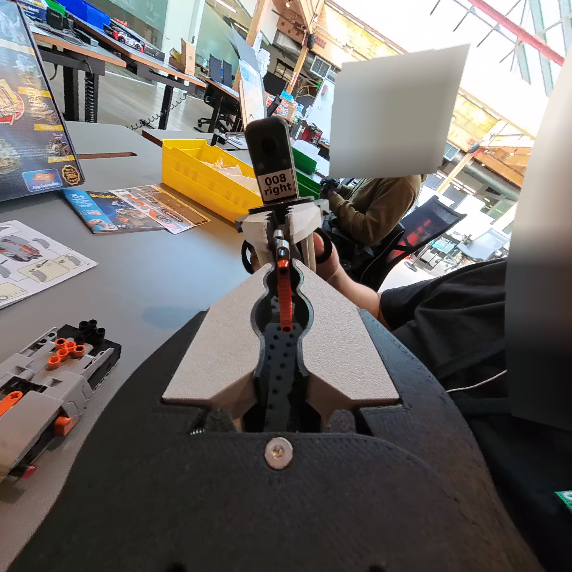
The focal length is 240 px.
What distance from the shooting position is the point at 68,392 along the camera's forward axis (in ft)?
0.626

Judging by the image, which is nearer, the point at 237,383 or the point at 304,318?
the point at 237,383

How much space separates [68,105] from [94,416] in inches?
107.89

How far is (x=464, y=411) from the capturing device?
214mm

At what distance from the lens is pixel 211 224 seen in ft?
1.909

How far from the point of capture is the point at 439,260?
13.357 ft

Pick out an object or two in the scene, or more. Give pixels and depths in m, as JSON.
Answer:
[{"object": "booklet", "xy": [124, 210], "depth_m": 0.464}, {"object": "seated person", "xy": [371, 210], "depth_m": 1.043}, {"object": "yellow bin", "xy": [198, 176], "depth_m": 0.589}, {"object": "set box", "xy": [28, 108], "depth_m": 0.338}, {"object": "grey table", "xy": [161, 278], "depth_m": 0.387}, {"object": "thin orange beam", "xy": [284, 297], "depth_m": 0.138}]

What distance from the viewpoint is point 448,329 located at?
284mm

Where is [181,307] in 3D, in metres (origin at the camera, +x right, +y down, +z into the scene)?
(-0.158, 0.033, 0.362)

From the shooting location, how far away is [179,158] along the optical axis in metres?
0.575

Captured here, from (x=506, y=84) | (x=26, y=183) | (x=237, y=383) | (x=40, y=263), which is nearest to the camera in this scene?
(x=237, y=383)

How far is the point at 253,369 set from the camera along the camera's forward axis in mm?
72

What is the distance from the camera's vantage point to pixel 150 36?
4565 millimetres

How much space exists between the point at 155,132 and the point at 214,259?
0.764 m

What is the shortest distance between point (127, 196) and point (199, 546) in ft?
1.997

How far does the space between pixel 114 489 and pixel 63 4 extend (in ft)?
10.440

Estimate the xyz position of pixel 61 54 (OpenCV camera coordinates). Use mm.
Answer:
(-1360, -1401, 1452)

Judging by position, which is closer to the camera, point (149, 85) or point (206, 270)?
point (206, 270)
